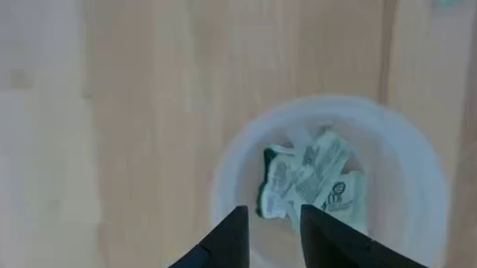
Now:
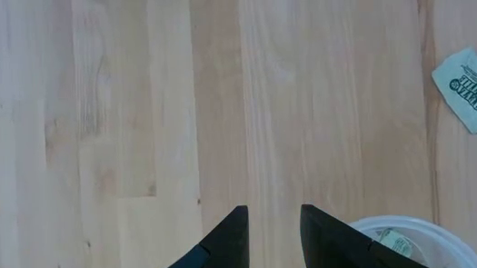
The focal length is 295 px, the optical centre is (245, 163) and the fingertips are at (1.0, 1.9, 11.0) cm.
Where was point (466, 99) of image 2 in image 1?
out of view
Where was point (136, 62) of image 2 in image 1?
out of view
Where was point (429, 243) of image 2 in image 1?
[370, 138]
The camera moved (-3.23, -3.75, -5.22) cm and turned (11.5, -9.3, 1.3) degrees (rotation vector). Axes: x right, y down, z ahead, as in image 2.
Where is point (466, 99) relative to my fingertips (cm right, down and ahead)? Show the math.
In image 1: out of view, so can't triangulate
Depth by eye ≈ 20.8 cm
Right of the camera ≈ 15.8 cm
Down from the camera ≈ -4.6 cm
Offset = (right, down, depth) - fingertips = (15.8, -4.6, 20.8) - (1.0, 1.9, 11.0) = (14.8, -6.5, 9.8) cm
Is that point where the fingertips would close? no
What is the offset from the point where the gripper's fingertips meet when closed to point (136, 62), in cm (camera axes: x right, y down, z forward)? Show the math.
In image 1: out of view, so can't triangulate
Depth by eye ≈ 29.5 cm
Right of the camera = (x - centre x) * depth / focal length = (136 - 245) * 29.5 / 295 = -10.9 cm
Down from the camera = (y - centre y) * depth / focal length = (62 - 163) * 29.5 / 295 = -10.1 cm
Offset = (right, down, depth) - fingertips = (-10.9, -10.1, 29.5) - (1.0, 1.9, 11.0) = (-11.9, -12.0, 18.5) cm
Is that point where the fingertips would close? no
